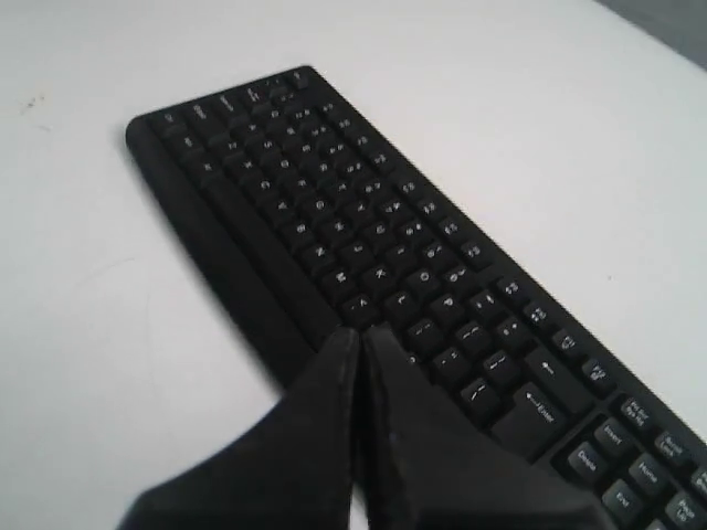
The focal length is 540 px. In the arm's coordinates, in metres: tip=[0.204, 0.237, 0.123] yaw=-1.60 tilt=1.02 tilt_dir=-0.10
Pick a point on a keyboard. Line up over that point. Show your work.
Keyboard: at (315, 232)
Spot straight below the gripper: (309, 526)
Offset right in the image ~ -0.006 m
Offset up in the image ~ 0.144 m
Image right, in the arm's axes = (cos(yaw), sin(yaw)) = (cos(-1.60), sin(-1.60)) = (-0.029, -1.000)
Image up, in the arm's axes = (-sin(yaw), cos(yaw)) = (1.000, -0.029)
Move = offset right * image right + offset up * image up = -0.006 * (-0.029, -1.000) + 0.144 * (1.000, -0.029) = (0.144, 0.002) m
Target = tip + move = (0.204, 0.237) + (0.144, 0.002) = (0.348, 0.239) m
Distance to move = sqrt(0.144**2 + 0.002**2) = 0.144 m
Lined up before moving (within 0.02 m)? 0.144 >= 0.02, so no
